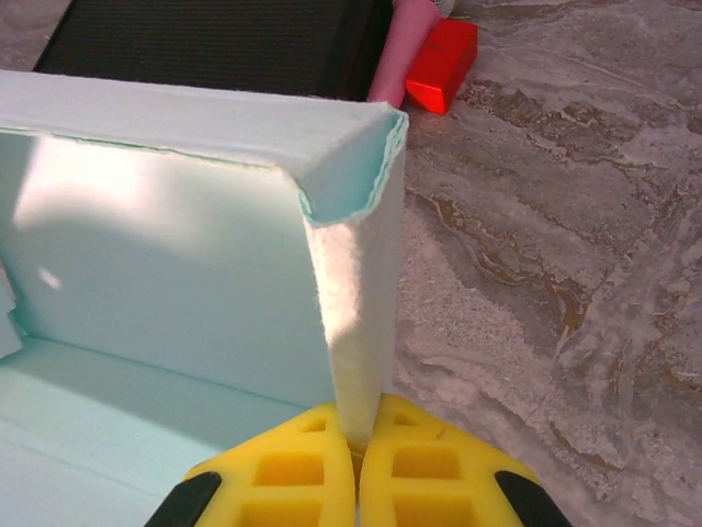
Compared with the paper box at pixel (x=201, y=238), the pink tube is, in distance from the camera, farther.
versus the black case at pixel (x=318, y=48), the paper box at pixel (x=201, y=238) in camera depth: closer
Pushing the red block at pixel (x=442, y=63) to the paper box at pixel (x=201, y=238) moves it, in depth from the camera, closer
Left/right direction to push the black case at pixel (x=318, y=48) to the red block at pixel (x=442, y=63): right.
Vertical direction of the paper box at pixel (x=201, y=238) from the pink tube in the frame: down
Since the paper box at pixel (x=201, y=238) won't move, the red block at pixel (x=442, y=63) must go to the left in the image to meet it.
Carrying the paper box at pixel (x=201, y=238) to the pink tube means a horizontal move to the right in the frame.
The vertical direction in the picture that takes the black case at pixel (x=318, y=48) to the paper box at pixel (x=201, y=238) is down.
